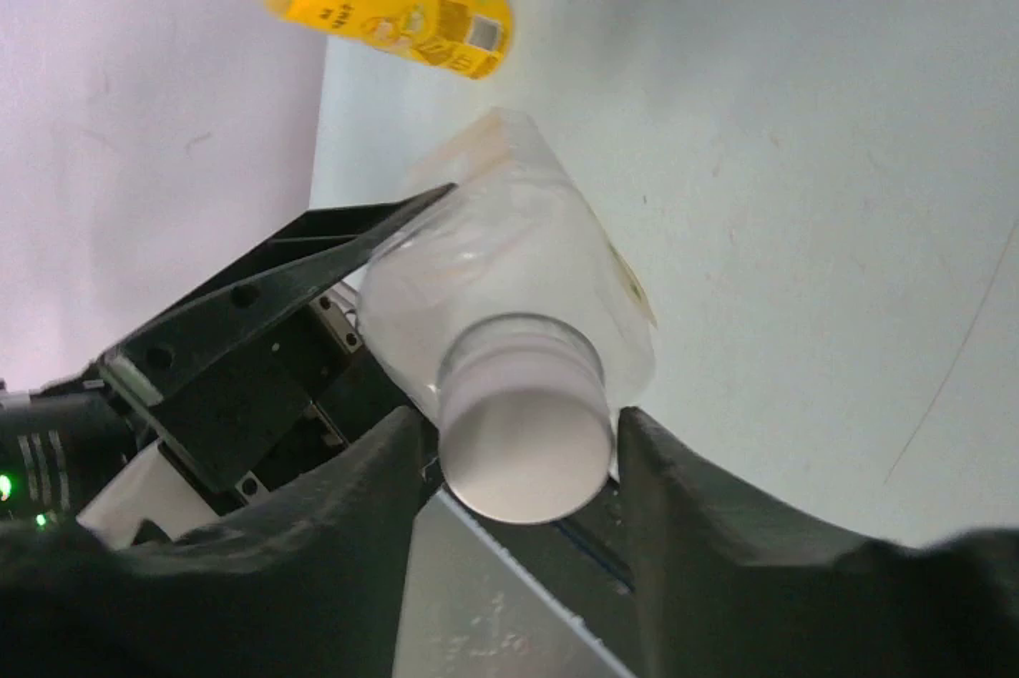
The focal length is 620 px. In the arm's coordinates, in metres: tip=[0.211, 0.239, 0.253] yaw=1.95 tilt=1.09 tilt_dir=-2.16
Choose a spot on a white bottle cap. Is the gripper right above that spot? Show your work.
White bottle cap: at (525, 428)
Spot straight below the gripper: (873, 352)
Offset right in the picture ≈ 0.014 m (measured in the arm's xy plane; from this camera angle, the point appears left of the landing spot)
Offset up in the picture ≈ 0.001 m
Picture right, in the arm's axes = (cos(yaw), sin(yaw)) = (cos(1.95), sin(1.95)) = (-0.370, 0.929)
Picture up, in the arm's axes = (-sin(yaw), cos(yaw)) = (-0.929, -0.370)
Move = offset right × picture right + offset up × picture up = 0.014 × (-0.370, 0.929) + 0.001 × (-0.929, -0.370) = (-0.006, 0.013) m
Goal = tip + move = (0.211, 0.239) + (-0.006, 0.013) = (0.205, 0.252) m
Length of the move = √((-0.006)² + 0.013²) = 0.014 m
Lined up (within 0.02 m)? 0.014 < 0.02, so yes
